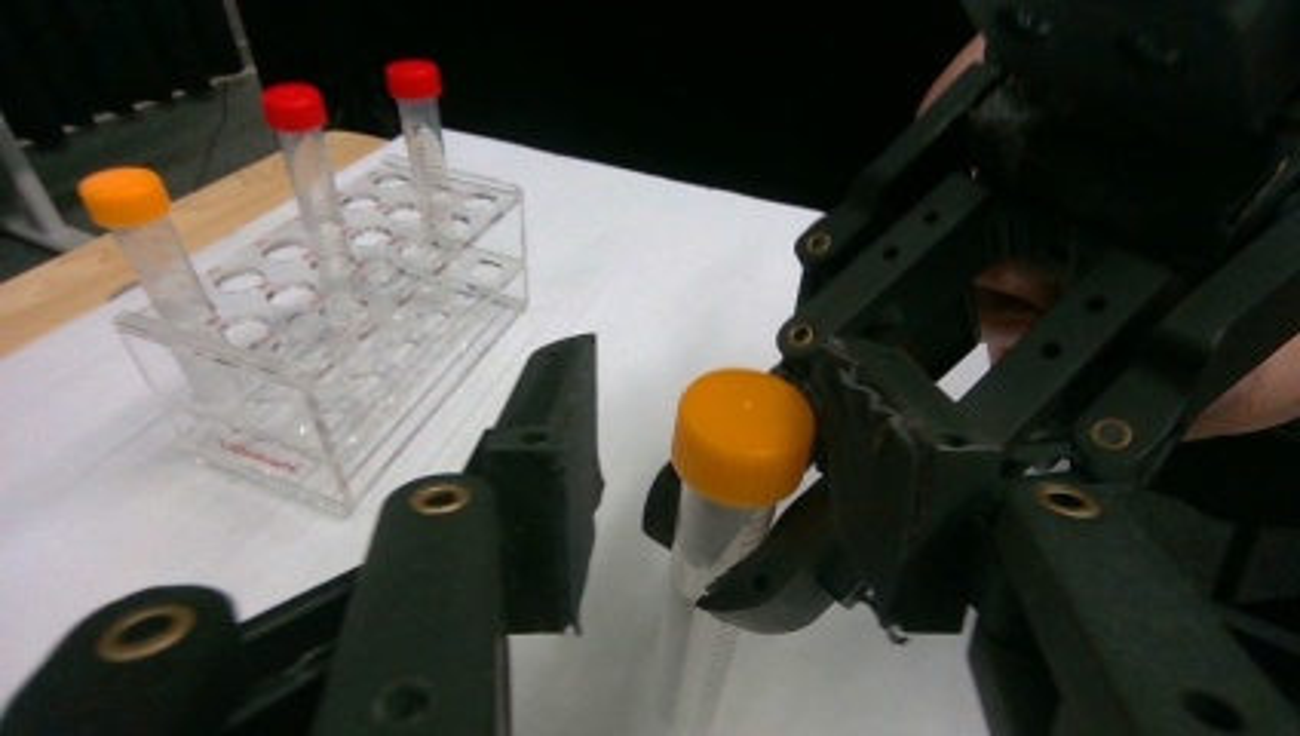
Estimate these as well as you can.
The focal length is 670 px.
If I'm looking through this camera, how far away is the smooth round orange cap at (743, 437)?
9.9 centimetres
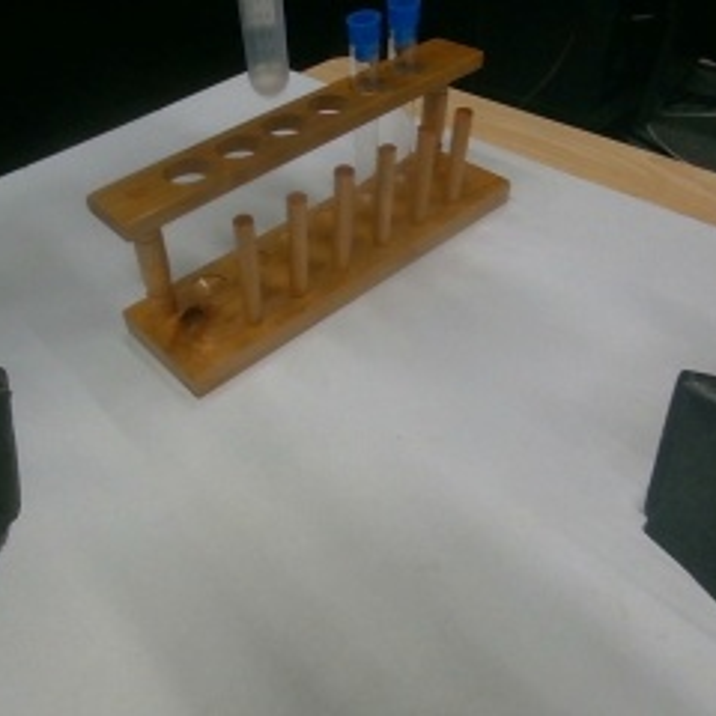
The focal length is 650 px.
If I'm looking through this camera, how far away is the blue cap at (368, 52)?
32.6 centimetres
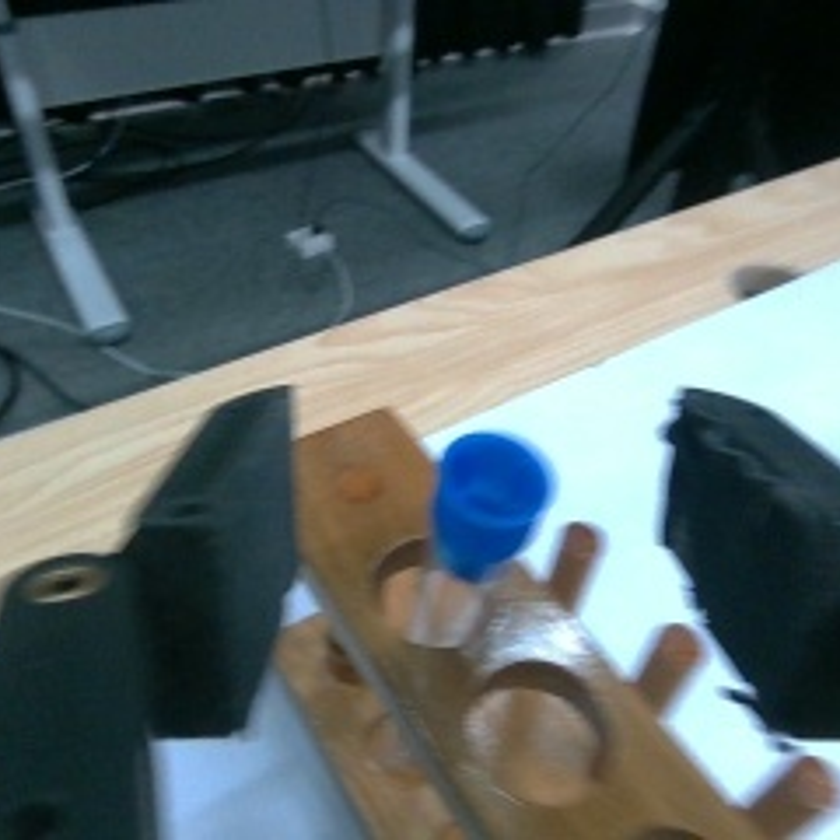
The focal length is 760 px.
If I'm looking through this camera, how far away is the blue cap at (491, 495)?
10.8 centimetres
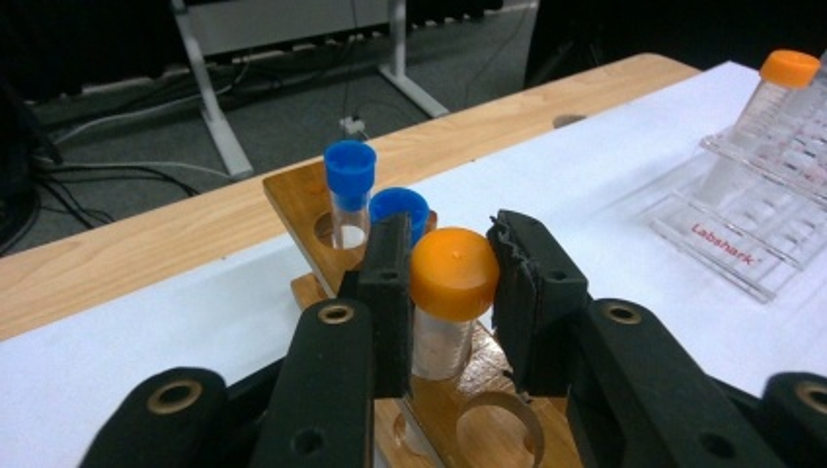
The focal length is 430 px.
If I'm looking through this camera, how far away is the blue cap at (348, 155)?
13.6 centimetres
